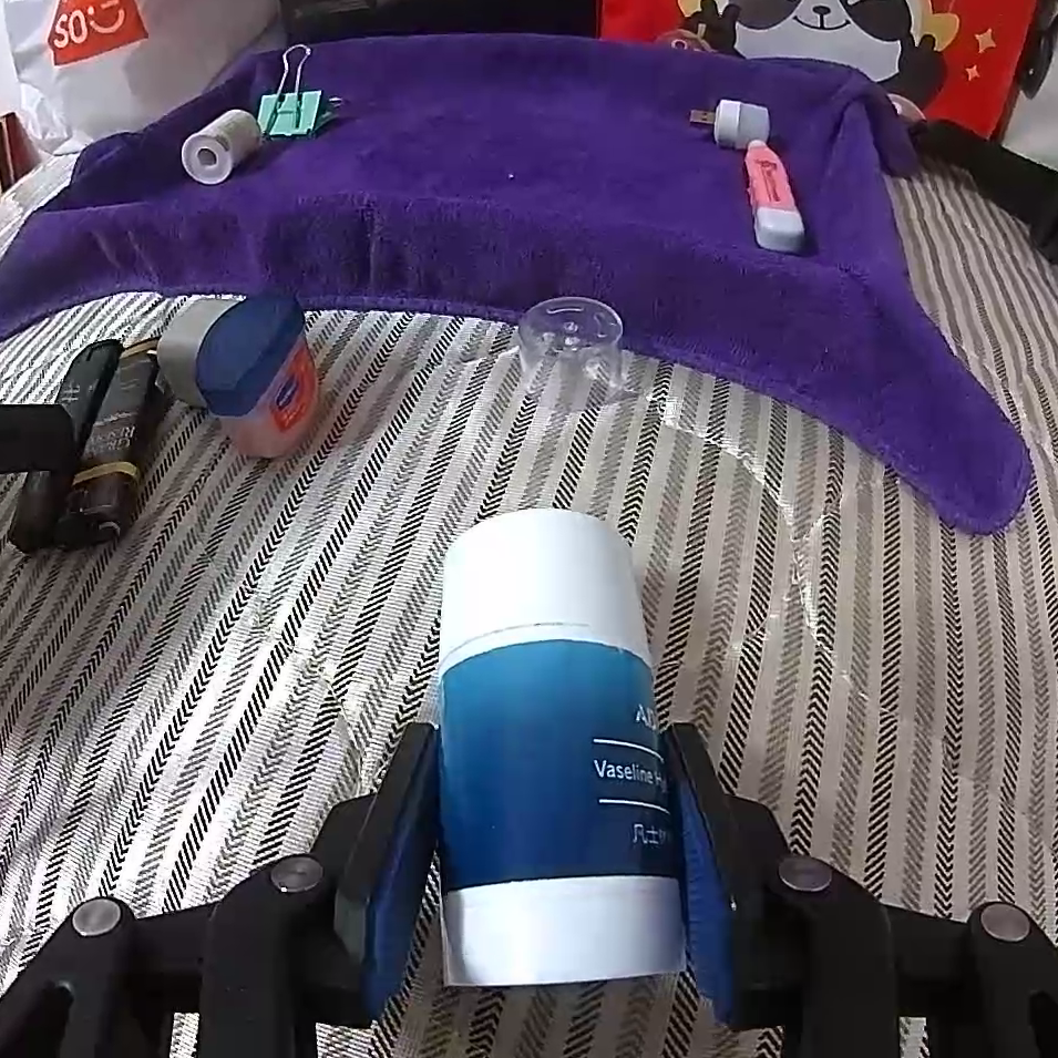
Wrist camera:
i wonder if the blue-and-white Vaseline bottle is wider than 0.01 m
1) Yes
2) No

1) Yes

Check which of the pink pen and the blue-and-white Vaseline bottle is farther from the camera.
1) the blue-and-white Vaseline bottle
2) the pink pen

2) the pink pen

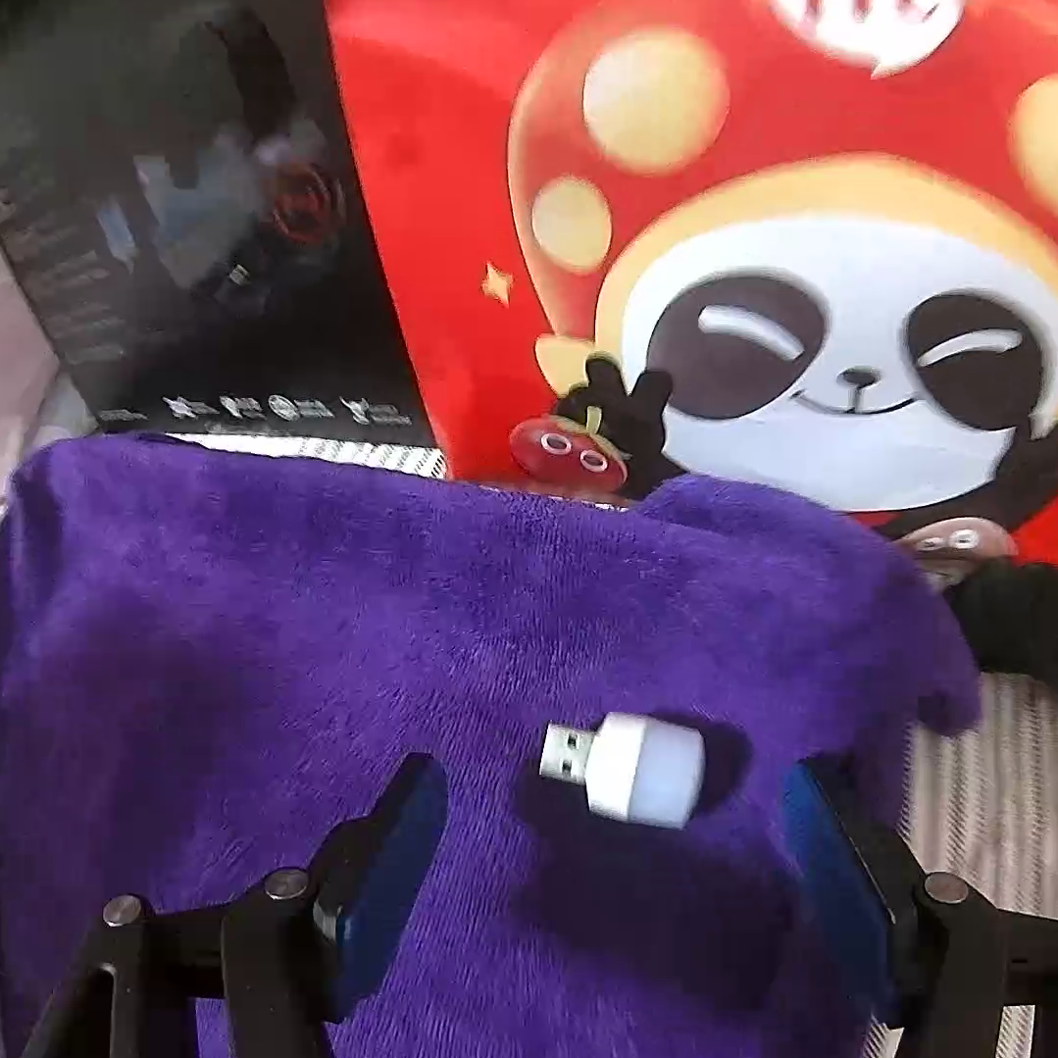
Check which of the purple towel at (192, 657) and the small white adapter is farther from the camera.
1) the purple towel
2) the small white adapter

1) the purple towel

